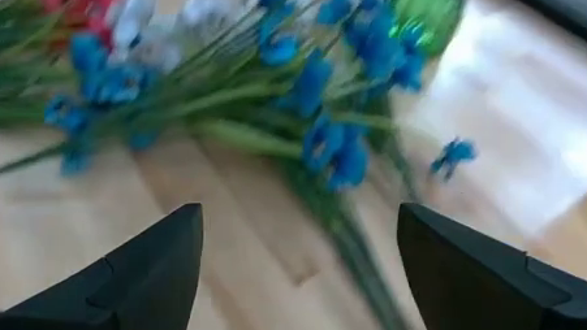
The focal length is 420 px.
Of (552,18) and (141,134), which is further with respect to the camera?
(552,18)

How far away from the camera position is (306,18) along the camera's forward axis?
0.250 meters

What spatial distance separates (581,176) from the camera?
0.312 metres

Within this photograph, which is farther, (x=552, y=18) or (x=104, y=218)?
(x=552, y=18)

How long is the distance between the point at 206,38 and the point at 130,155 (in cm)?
9.6

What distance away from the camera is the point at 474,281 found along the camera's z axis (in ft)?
0.250

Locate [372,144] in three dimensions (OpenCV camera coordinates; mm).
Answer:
(54, -14, 294)

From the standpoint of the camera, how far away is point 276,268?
250mm

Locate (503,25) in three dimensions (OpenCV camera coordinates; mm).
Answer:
(202, -135, 413)

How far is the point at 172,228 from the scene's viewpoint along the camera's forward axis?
0.087m

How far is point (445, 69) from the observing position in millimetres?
369

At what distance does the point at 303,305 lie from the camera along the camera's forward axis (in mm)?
239

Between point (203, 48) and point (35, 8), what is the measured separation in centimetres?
16.1

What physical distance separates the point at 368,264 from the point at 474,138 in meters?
0.141

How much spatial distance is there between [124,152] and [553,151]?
31.4cm

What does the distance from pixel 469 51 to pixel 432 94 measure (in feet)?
0.242

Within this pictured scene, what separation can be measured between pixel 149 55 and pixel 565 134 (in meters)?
0.317

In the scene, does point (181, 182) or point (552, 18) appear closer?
point (181, 182)

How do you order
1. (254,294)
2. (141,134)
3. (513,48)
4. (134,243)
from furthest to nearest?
(513,48)
(141,134)
(254,294)
(134,243)

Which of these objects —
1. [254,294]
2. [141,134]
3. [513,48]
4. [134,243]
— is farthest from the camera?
[513,48]

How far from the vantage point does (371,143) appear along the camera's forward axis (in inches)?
11.57

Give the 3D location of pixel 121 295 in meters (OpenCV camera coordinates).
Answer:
(-0.025, 0.019, 0.061)

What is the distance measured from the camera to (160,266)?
2.87 inches
